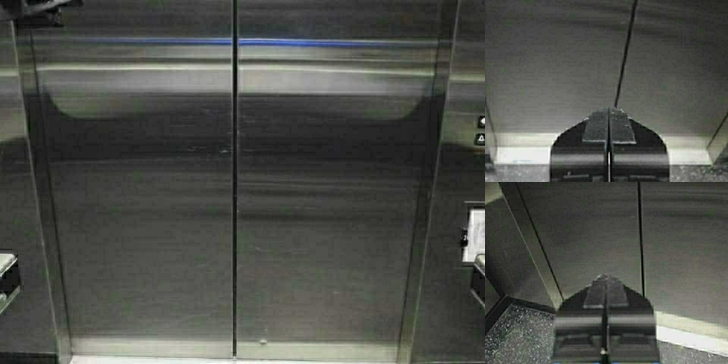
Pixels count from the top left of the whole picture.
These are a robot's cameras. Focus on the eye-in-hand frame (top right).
farther from camera: the doors at pixel column 549, row 57 or the bright metal door sill at pixel column 518, row 154?
The bright metal door sill
Need the closer of pixel column 713, row 113 and pixel column 500, row 72 to the camera.
Pixel column 500, row 72
what is distance of pixel column 696, row 76 to the camera
[cm]
86 cm
Find the depth of pixel column 625, row 58. [cm]
80 cm
For this image, determine the depth of pixel column 706, row 69. [cm]
85 cm
please estimate depth for pixel column 493, row 165
[cm]
105 cm
